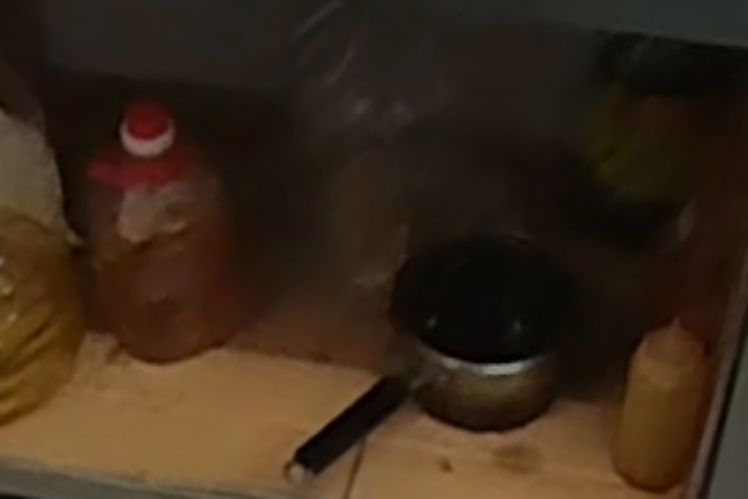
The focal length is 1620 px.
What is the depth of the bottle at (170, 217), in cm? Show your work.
Edges: (143, 98), (175, 365)
Physical span: about 25.3 cm
Span in the image = sqrt((175 - 143)^2 + (365 - 98)^2) = 269 px
Distance from the camera = focal length * physical span / span in the image = 1620 * 25.3 / 269 = 152.4 cm
